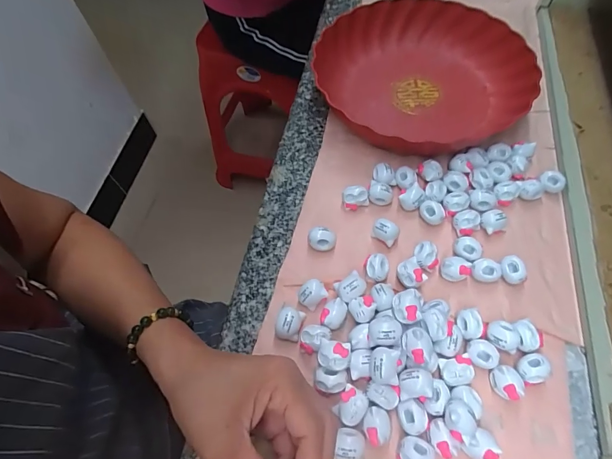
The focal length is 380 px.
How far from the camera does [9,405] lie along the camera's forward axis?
209 millimetres

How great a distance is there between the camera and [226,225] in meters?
1.42

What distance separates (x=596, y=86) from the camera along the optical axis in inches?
17.07

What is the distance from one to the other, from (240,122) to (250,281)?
1.34 metres

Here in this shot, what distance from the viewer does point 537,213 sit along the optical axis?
0.36m

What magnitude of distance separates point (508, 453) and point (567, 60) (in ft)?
1.54

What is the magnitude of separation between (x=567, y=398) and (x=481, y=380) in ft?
0.22

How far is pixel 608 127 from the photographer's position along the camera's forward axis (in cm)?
40.1

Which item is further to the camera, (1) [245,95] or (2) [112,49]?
(1) [245,95]

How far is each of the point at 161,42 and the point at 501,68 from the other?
0.94 meters

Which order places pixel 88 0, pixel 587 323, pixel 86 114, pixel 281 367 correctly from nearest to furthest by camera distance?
pixel 281 367, pixel 587 323, pixel 88 0, pixel 86 114

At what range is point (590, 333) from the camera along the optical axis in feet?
0.98

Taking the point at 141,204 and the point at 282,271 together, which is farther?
the point at 141,204

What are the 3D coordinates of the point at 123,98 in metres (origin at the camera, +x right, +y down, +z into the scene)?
(-0.613, -0.444, 1.321)

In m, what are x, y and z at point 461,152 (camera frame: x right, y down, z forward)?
(0.166, -0.081, 0.388)

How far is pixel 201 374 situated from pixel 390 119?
1.122 feet

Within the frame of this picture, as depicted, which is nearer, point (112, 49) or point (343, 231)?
point (343, 231)

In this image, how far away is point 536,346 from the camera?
29.1cm

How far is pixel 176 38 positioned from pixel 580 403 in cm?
111.6

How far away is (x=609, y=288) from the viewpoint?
31.1 centimetres

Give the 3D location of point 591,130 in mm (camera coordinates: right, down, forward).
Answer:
(321, -111, 400)

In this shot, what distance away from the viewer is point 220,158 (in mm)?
1288

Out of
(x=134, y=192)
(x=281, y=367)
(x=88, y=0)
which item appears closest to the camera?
(x=281, y=367)
